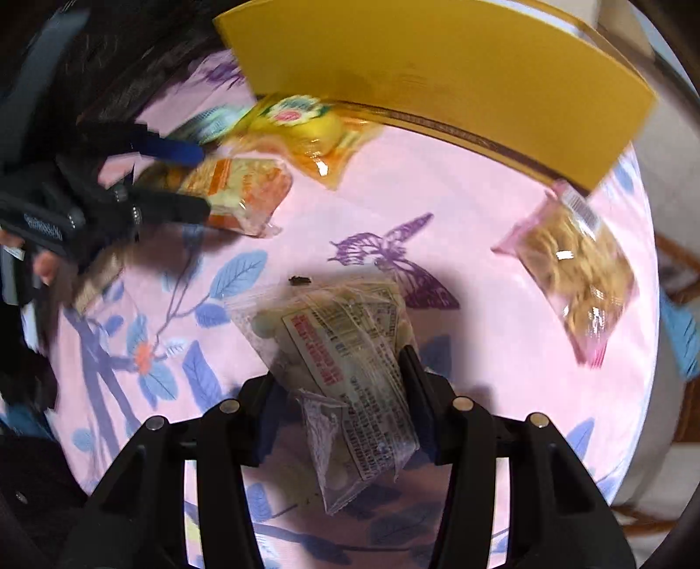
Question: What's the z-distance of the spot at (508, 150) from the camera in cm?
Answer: 15.3 centimeters

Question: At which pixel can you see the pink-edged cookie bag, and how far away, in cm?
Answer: (577, 272), 11.3 centimeters

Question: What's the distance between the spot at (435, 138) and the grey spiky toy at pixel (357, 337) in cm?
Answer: can't see any grey spiky toy

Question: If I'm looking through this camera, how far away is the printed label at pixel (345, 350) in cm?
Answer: 9.5 centimeters

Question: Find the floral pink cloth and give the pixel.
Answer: (460, 210)

